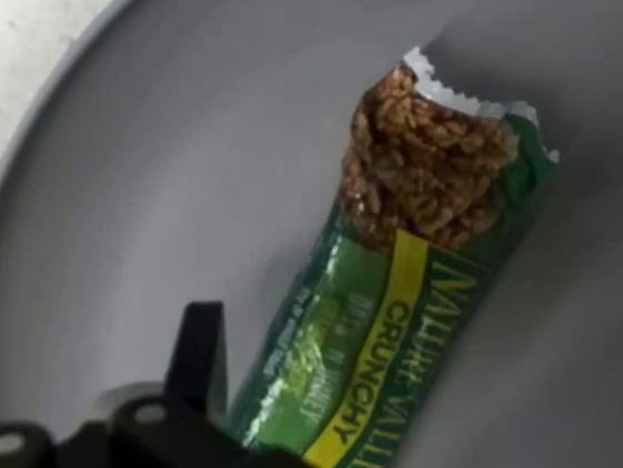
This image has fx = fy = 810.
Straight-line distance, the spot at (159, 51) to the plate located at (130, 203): 4 cm.
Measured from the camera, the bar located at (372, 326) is 18 cm away.
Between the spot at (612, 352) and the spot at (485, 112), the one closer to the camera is the spot at (485, 112).
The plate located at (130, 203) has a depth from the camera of 20 cm.
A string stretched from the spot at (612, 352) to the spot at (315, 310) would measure 9 cm.
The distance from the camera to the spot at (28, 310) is 20 cm.
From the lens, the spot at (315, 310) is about 18 cm away.
